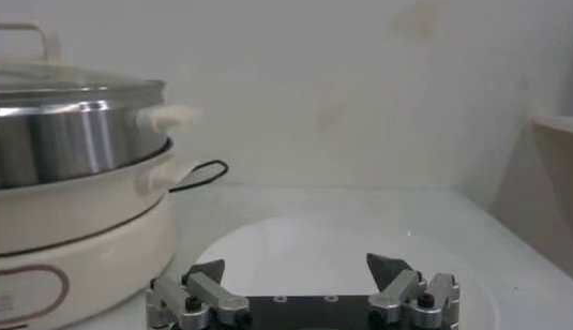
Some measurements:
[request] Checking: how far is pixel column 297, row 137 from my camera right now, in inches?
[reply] 27.9 in
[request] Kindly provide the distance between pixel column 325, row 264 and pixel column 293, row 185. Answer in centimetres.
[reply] 30.5 cm
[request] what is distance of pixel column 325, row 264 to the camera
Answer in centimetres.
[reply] 44.0 cm
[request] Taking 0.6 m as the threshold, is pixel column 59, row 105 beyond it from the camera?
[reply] no
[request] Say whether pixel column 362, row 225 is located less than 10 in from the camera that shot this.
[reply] no
